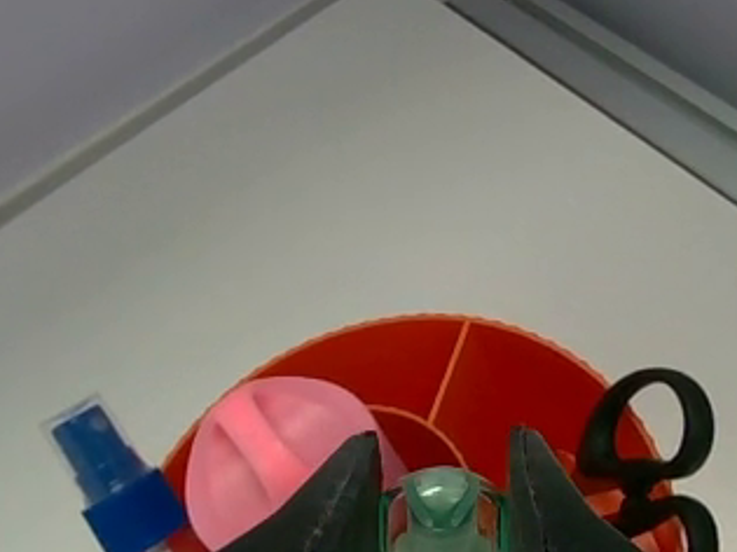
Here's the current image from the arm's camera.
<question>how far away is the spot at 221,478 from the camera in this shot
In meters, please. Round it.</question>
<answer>0.18 m</answer>
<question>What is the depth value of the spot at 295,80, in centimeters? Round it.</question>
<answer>50 cm</answer>
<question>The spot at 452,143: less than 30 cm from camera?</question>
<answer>no</answer>
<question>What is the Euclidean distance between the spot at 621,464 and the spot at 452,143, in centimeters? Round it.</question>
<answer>25 cm</answer>
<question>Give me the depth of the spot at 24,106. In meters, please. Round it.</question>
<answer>0.52 m</answer>
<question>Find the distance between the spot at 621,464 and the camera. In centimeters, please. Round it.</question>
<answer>22 cm</answer>
